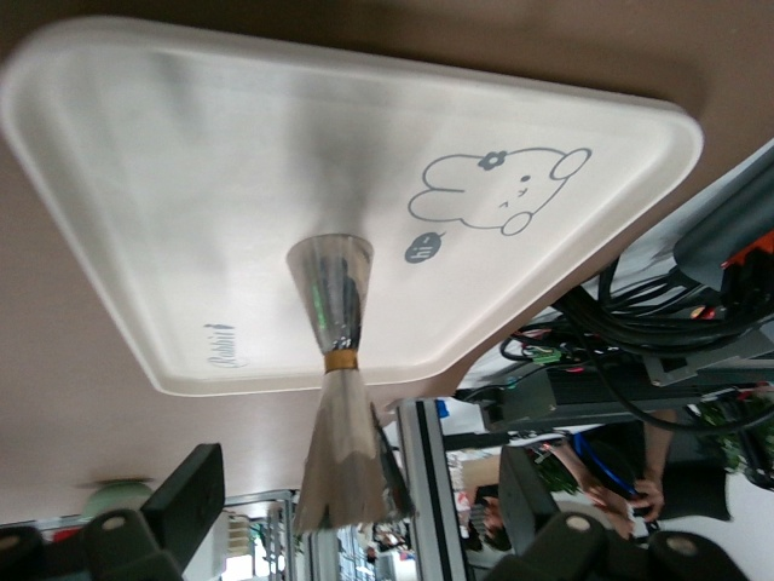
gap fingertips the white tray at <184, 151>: 12.2 centimeters
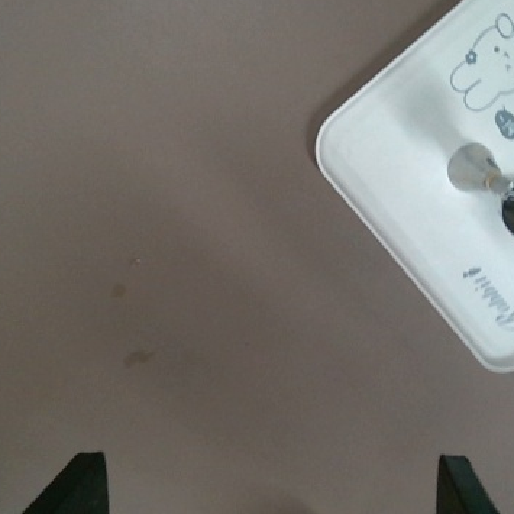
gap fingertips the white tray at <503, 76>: 39.4 centimeters
